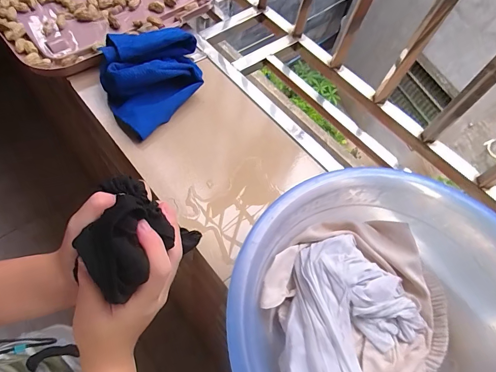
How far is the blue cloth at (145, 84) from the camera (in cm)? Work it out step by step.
Endpoints: (142, 33), (142, 141)
Physical size ≈ 17.5 cm
Size in pixels = 141 - 33 = 108 px
Focal length ≈ 340 px
Distance = focal length · physical size / size in pixels = 340 · 17.5 / 108 = 55.1 cm
